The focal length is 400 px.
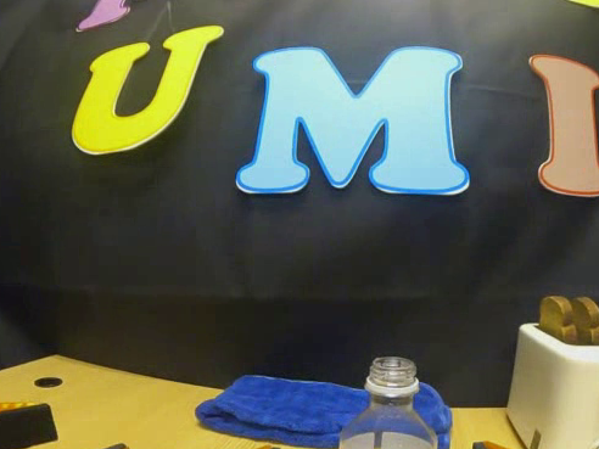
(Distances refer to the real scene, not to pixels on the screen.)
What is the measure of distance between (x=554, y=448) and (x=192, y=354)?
545 mm

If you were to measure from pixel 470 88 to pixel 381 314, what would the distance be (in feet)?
1.477

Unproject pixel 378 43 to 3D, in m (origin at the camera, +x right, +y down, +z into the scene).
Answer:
(0.121, -0.378, 0.624)

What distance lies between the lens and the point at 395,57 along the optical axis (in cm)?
60.9

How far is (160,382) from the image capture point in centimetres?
58.7

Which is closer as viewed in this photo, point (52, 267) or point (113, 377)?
point (113, 377)

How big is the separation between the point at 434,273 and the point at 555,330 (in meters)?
0.203

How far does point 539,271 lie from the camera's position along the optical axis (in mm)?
504

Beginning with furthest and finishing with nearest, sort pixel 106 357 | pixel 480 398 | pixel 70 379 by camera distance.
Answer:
1. pixel 106 357
2. pixel 70 379
3. pixel 480 398

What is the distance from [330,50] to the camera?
2.080ft

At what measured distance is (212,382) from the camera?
1.916 feet

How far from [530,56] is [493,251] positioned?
0.440 meters

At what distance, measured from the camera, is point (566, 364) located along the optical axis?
0.283 m

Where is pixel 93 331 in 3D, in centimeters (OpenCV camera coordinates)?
(-40.6, 20.7, 64.5)

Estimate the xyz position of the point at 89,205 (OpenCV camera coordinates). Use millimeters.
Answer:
(-408, -59, 675)

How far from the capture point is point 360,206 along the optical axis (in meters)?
0.561

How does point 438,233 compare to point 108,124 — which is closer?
point 438,233

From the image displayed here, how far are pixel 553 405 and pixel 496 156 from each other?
42.5 centimetres

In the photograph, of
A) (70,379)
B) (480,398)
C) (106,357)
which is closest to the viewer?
(480,398)

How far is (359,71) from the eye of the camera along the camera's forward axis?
2.018ft

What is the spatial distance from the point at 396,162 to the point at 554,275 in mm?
317

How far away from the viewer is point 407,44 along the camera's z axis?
615 millimetres

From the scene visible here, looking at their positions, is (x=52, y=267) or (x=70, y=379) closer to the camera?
(x=70, y=379)
